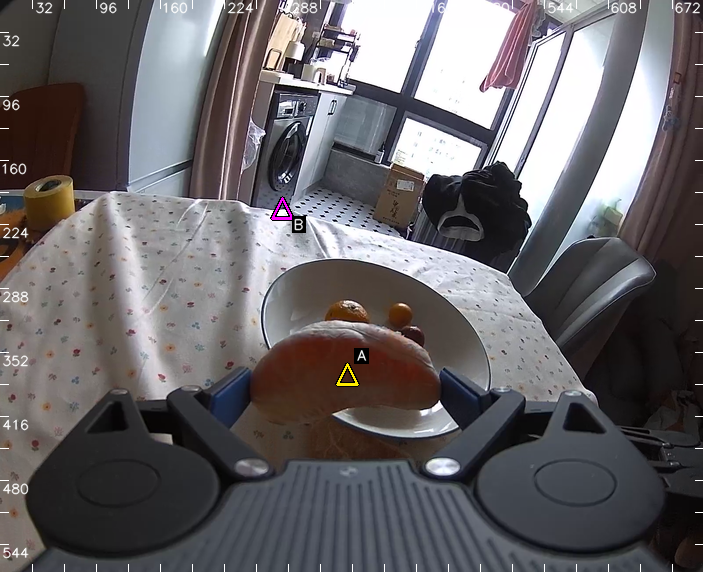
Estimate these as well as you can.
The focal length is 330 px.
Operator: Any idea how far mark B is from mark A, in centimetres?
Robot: 210.3 cm
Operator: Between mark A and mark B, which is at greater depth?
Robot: mark B
